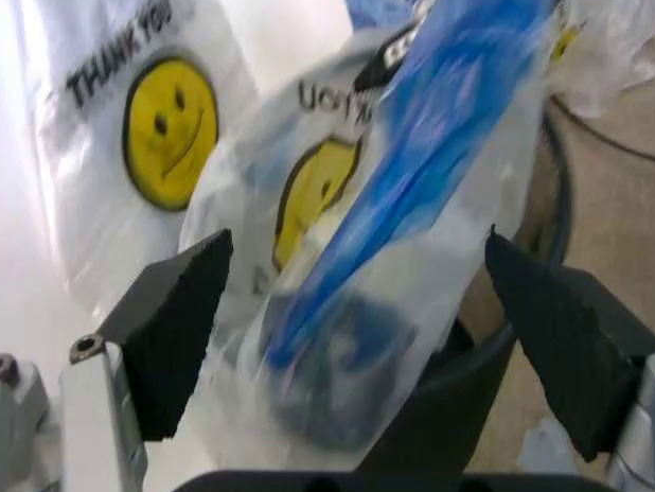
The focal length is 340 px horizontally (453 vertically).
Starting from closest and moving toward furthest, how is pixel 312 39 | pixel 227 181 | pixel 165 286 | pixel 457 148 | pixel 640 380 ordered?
pixel 640 380, pixel 165 286, pixel 457 148, pixel 227 181, pixel 312 39

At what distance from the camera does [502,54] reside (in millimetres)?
142

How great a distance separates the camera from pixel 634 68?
668 mm

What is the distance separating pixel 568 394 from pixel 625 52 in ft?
2.796

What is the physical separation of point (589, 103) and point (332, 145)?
0.667 m

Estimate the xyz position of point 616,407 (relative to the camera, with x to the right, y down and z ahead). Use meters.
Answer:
(0.064, 0.027, 0.075)

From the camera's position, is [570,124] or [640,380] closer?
[640,380]

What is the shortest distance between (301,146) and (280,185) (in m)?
0.030

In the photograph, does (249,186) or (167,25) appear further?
(167,25)

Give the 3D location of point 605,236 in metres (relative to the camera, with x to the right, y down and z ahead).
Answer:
(0.431, -0.010, 0.528)

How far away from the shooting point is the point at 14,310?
286 mm

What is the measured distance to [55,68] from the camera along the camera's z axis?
29.1cm

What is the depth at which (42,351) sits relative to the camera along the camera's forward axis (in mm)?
301

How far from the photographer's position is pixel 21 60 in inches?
11.19

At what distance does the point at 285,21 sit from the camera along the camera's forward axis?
57.6cm

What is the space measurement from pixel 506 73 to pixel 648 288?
1.620 feet

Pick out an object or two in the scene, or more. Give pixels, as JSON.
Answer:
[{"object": "garbage bag", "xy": [393, 252]}]

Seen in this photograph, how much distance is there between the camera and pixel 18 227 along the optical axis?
287 millimetres
